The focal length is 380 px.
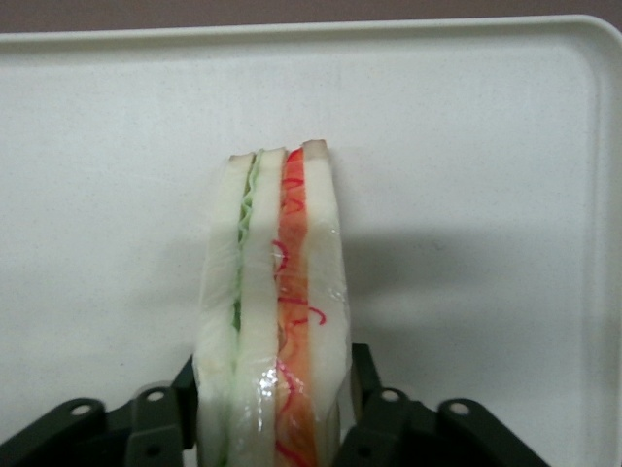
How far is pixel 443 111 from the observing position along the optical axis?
18.7cm

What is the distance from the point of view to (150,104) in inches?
6.88

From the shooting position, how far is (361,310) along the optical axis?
19.5cm

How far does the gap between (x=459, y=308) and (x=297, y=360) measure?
0.12m

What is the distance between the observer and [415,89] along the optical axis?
7.26 inches

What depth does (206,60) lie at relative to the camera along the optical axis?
17.5 centimetres

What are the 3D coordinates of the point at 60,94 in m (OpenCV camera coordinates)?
(-0.115, -0.066, 0.171)

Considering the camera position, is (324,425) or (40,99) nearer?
(324,425)

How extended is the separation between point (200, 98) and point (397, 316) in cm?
14.6

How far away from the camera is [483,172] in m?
0.19

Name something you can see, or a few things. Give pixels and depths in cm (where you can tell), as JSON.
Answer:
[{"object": "clear-wrapped wedge", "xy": [277, 293]}, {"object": "tray", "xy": [466, 146], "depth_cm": 19.0}]

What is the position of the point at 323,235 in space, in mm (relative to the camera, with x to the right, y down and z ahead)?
(3, -1, 129)

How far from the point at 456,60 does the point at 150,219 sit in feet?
0.55

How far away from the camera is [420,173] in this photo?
0.19 metres

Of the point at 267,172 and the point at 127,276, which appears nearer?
the point at 267,172

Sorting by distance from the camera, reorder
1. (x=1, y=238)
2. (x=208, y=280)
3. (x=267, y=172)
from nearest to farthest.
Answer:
(x=208, y=280), (x=267, y=172), (x=1, y=238)

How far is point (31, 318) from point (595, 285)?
0.29m

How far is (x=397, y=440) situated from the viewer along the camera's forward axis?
87 millimetres
